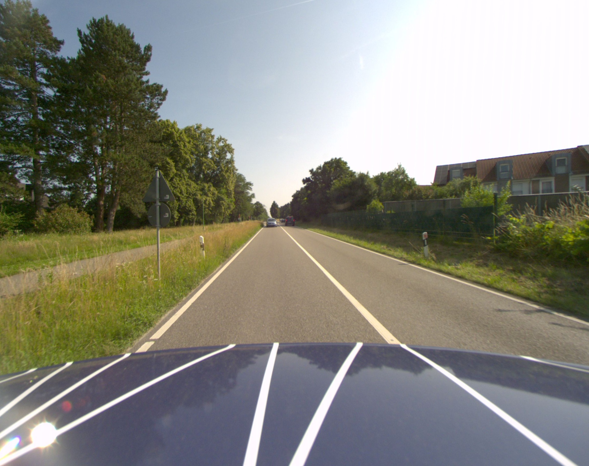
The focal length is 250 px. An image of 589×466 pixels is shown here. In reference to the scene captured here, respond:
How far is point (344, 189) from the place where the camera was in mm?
40699

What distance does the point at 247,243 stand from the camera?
1647 cm

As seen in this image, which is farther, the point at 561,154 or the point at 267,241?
the point at 561,154

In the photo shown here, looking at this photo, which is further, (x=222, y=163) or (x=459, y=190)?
(x=222, y=163)

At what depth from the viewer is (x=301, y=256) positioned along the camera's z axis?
10.5 metres

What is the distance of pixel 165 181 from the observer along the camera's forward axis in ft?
113

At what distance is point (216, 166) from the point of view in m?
42.4

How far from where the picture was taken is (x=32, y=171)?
20.7 metres

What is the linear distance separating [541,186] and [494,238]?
34966 millimetres

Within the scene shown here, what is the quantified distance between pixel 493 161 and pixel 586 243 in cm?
4194

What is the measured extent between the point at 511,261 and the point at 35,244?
57.0 feet

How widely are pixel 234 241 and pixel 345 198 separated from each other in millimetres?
30399

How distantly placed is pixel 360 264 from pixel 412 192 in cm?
2828

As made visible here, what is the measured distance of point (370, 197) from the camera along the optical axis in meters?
38.1

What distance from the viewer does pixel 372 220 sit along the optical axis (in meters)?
19.6

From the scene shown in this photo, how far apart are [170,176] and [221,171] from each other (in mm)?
11430

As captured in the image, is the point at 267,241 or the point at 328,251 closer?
the point at 328,251

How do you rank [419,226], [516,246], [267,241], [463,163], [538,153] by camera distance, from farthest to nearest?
[463,163]
[538,153]
[267,241]
[419,226]
[516,246]

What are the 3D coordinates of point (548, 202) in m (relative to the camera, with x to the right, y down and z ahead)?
(24.84, -3.10, 26.18)

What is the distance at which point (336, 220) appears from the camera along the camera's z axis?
3005 cm

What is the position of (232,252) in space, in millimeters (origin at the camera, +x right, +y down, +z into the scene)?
(-3005, 913, 11688)

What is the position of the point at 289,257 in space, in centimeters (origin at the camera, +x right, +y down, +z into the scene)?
(-27, 103, 1049)

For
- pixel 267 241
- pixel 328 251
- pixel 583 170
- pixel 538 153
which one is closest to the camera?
pixel 328 251
